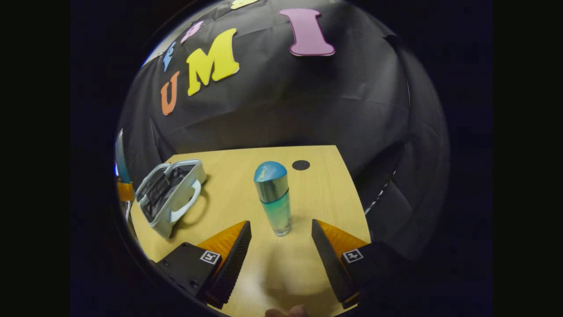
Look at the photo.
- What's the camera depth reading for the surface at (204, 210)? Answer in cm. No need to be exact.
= 34
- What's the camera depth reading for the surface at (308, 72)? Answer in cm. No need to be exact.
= 42
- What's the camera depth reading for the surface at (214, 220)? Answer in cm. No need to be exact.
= 31
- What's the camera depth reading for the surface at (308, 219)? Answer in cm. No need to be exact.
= 29
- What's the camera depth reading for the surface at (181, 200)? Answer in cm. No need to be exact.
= 31
